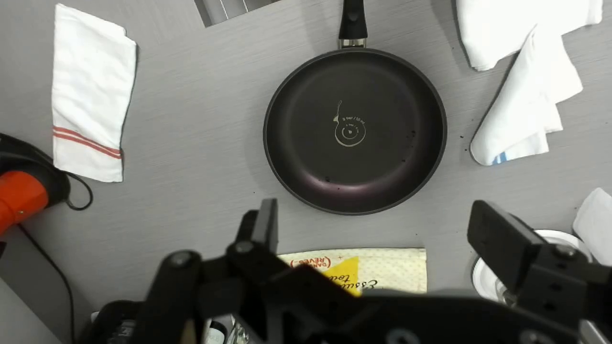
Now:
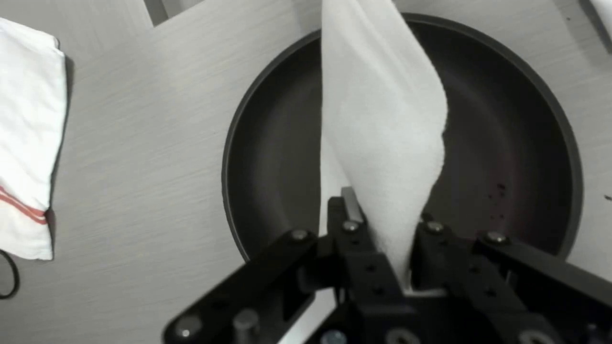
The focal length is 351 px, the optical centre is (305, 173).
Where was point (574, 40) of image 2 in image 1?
[453, 60]
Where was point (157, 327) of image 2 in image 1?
[204, 219]
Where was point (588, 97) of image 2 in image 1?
[457, 88]
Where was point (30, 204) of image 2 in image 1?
[107, 145]
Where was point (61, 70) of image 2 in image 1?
[134, 54]
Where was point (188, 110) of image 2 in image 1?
[230, 84]
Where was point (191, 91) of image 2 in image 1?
[232, 72]
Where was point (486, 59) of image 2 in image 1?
[410, 72]
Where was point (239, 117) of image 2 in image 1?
[275, 96]
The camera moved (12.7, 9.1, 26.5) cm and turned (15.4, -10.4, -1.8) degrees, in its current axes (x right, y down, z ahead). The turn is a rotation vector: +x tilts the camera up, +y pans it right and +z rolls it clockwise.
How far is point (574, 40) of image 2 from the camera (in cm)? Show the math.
In image 1: (453, 60)
Lens distortion: small
With the camera's turn undone = (453, 60) rotated by (-15.4, 10.4, 1.8) degrees = (528, 158)
Parallax in y = 158 − 40 = 118 px
Pixels from centre = 158 − 173 = -15 px
Depth = (focal length × move down − pixels from centre × move ahead) ÷ parallax = (351 × 9.1 − (-15) × 26.5) ÷ 118 = (3194.1 − (-397.5)) ÷ 118 = 3591.6 ÷ 118 = 30.4 cm
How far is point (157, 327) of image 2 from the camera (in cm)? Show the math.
In image 1: (204, 219)
Lens distortion: small
With the camera's turn undone = (204, 219) rotated by (-15.4, 10.4, 1.8) degrees = (263, 315)
Parallax in x = 263 − 157 = 106 px
Pixels from centre = 263 − 305 = -42 px
Depth = (focal length × move right − pixels from centre × move ahead) ÷ parallax = (351 × 12.7 − (-42) × 26.5) ÷ 106 = (4457.7 − (-1113)) ÷ 106 = 5570.7 ÷ 106 = 52.6 cm
